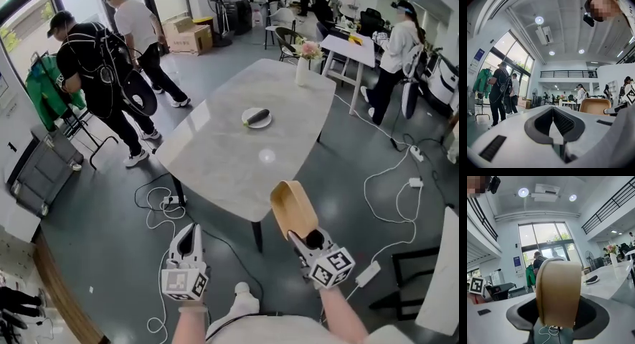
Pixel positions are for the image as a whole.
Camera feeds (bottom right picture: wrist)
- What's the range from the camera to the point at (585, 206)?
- 3.55 metres
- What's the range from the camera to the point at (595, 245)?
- 4.42 metres
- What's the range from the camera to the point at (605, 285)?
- 0.34 metres
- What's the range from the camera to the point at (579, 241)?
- 4.09 metres
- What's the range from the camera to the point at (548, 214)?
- 3.77 metres
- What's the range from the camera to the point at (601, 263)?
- 3.17 metres
